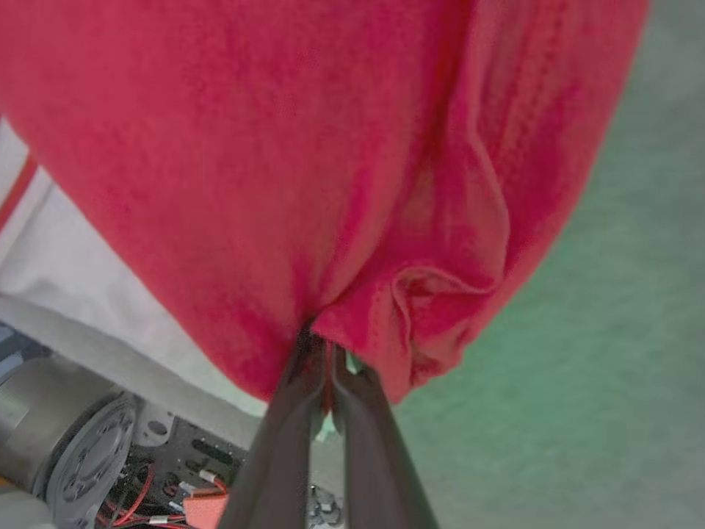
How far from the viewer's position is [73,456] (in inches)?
10.70

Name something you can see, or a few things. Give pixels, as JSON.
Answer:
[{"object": "red cloth", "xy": [291, 148]}]

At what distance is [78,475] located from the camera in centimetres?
28.6

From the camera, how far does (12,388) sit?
27.6 centimetres

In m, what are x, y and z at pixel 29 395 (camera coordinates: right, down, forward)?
(-0.273, 0.112, 0.276)

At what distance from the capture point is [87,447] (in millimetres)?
285

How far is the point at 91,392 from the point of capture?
291mm

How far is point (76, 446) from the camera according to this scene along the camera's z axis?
0.894 ft

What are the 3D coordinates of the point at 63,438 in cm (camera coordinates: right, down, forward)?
(-23.1, 14.0, 26.5)

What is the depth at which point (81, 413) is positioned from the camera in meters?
0.277

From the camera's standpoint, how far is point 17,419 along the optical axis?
26.3 cm
